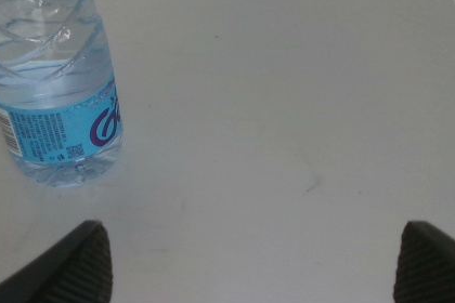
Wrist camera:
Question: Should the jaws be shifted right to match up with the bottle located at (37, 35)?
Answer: no

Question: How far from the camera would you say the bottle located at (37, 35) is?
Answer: 0.221 meters

